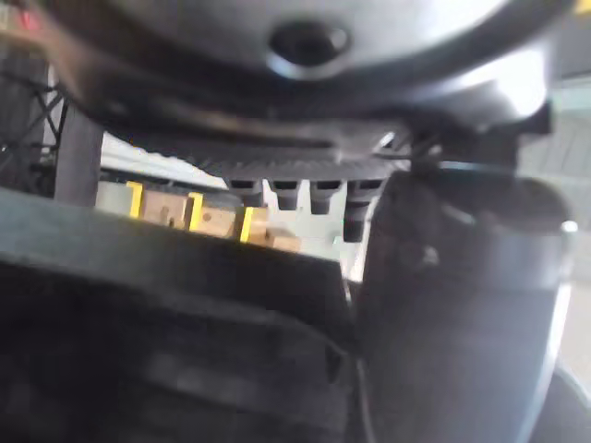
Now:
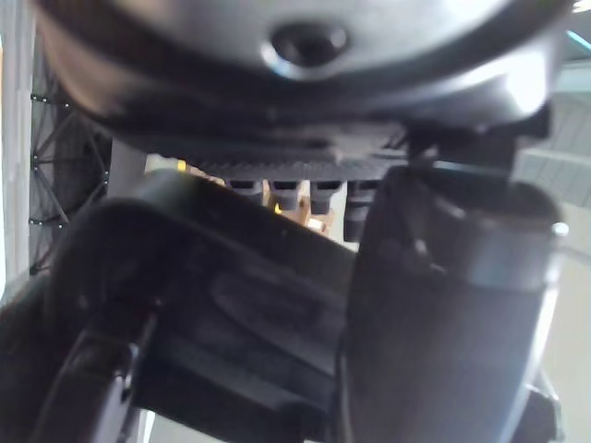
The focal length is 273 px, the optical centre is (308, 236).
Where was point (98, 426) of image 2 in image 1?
out of view
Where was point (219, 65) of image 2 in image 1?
on the gripper
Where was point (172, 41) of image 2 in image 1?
on the gripper
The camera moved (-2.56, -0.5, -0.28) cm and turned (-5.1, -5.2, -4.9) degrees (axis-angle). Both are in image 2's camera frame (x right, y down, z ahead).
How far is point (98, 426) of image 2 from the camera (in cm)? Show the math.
Same point in image 1: out of view, so can't triangulate
Depth by eye ≈ 7.2 cm
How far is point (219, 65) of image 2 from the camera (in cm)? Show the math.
Same point in image 1: it moves with the camera, so can't triangulate
Depth by eye ≈ 4.0 cm
